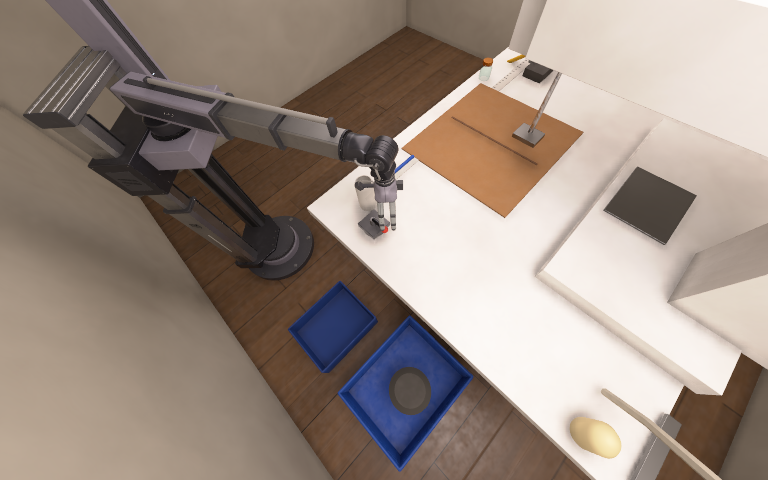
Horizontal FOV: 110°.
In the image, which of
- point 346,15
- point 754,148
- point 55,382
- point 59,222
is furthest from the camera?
point 346,15

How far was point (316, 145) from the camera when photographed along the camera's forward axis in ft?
2.335

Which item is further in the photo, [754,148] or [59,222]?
[59,222]

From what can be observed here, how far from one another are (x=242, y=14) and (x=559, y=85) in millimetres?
2173

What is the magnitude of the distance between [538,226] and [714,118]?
51.7cm

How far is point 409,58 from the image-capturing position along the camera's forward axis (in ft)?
9.204

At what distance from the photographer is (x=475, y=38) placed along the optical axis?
2625mm

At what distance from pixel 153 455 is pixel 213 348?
2.307 feet

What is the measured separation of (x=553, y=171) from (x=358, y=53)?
102.55 inches

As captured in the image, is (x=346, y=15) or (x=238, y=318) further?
(x=346, y=15)

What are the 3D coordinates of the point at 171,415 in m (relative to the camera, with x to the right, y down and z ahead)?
(-0.646, 0.534, 0.824)

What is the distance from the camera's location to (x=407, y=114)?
2433mm

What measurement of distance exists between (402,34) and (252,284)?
3051mm

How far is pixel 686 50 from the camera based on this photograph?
0.519 m

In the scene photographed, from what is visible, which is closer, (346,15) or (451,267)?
(451,267)

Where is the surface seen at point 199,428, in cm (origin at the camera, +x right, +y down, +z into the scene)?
(-59.6, 60.9, 87.5)

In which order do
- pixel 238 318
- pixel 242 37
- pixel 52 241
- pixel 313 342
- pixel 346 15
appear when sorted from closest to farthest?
pixel 52 241 < pixel 313 342 < pixel 238 318 < pixel 242 37 < pixel 346 15

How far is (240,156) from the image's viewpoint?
7.707ft

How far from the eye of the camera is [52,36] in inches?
56.70

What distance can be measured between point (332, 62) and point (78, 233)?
2470 mm

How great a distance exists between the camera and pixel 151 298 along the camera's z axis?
1225 millimetres

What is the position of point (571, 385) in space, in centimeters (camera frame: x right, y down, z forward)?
(54.6, 42.3, 78.8)

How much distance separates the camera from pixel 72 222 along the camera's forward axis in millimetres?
1172
